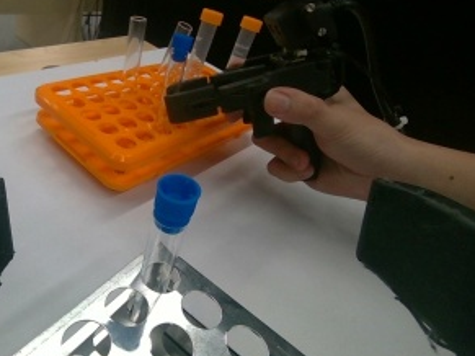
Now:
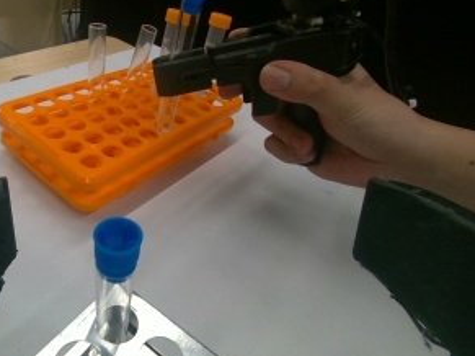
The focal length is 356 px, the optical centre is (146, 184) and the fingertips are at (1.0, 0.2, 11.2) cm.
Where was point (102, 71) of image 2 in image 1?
[137, 63]
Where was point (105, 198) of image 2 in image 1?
[135, 179]
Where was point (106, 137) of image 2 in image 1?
[139, 123]
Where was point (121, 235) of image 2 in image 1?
[180, 190]
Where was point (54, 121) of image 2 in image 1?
[90, 105]
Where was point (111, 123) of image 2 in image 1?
[143, 111]
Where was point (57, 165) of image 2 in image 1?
[94, 144]
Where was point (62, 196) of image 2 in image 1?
[94, 175]
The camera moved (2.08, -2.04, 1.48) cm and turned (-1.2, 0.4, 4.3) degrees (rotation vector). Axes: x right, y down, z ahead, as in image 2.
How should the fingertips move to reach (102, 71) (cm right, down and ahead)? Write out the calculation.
In image 1: (137, 63)
Lens distortion: small
Without the rotation = (137, 63) rotated by (1.2, -0.4, -4.3) degrees = (125, 56)
Disparity in x = 125 - 102 = 23 px
Pixels from centre = 125 - 146 = -21 px
Depth = (focal length * move right - pixels from centre * move ahead) / disparity = (356 * 2.08 - (-21) * 1.48) / 23 = (740.48 - (-31.08)) / 23 = 771.56 / 23 = 33.5 cm
Right of the camera ~ -4.2 cm
Down from the camera ~ -10.8 cm
Offset = (right, down, depth) - fingertips = (-4.2, -10.8, 33.5) - (1.0, 0.2, 11.2) = (-5.2, -11.0, 22.3) cm
Would the fingertips close on that exact spot? no
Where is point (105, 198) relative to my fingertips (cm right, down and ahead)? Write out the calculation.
In image 1: (135, 179)
Lens distortion: small
Without the rotation = (135, 179) rotated by (1.2, -0.4, -4.3) degrees = (132, 172)
Disparity in x = 132 - 105 = 27 px
Pixels from centre = 132 - 146 = -14 px
Depth = (focal length * move right - pixels from centre * move ahead) / disparity = (356 * 2.08 - (-14) * 1.48) / 27 = (740.48 - (-20.72)) / 27 = 761.2 / 27 = 28.2 cm
Right of the camera = (x - centre x) * depth / focal length = (105 - 146) * 28.2 / 356 = -3.2 cm
Down from the camera = (y - centre y) * depth / focal length = (198 - 184) * 28.2 / 356 = 1.1 cm
Offset = (right, down, depth) - fingertips = (-3.2, 1.1, 28.2) - (1.0, 0.2, 11.2) = (-4.2, 0.9, 17.0) cm
Would the fingertips close on that exact spot? no
